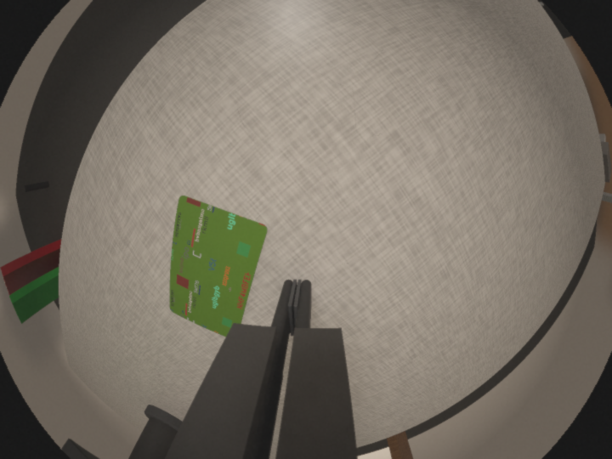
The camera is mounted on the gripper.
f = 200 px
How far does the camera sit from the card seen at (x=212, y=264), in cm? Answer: About 10.6 centimeters from the camera.
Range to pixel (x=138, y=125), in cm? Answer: Close to 8.6 centimeters.
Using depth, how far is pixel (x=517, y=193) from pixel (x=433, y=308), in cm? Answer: 10.9 centimeters
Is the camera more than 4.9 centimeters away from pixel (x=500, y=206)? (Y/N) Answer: Y
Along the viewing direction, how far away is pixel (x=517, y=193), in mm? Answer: 92 millimeters.
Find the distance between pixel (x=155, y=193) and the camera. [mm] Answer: Approximately 97 millimeters.
